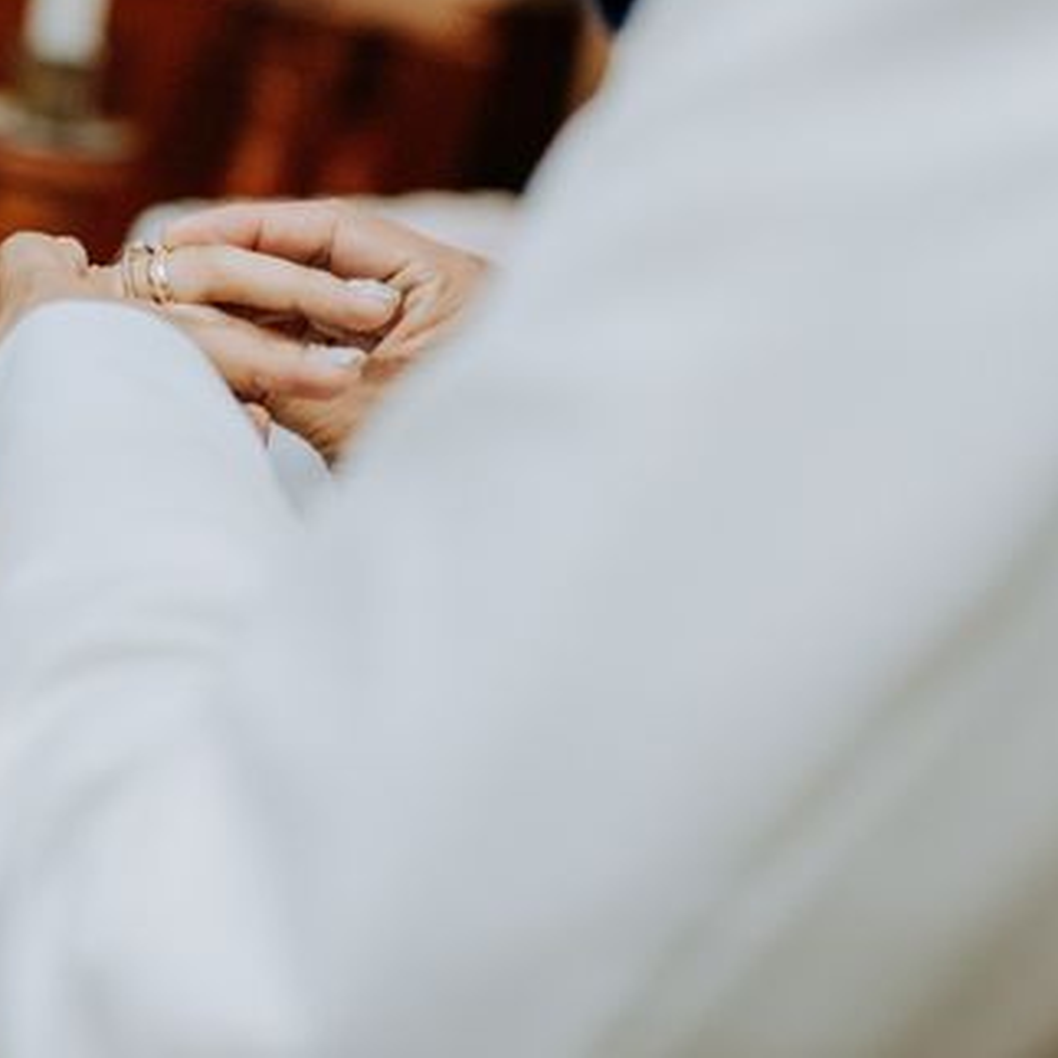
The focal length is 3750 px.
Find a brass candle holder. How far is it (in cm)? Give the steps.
Pixel: (44, 149)
Opposite edges: (4, 86), (99, 237)
Size in pixels = sqrt((99 - 4)^2 + (237 - 86)^2) = 178 px
Actual size: about 7.3 cm
Depth = focal length * actual size / size in pixels = 3750 * 7.3 / 178 = 153.8 cm
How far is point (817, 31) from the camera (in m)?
0.757
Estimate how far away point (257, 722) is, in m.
0.783
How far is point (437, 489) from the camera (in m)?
0.773
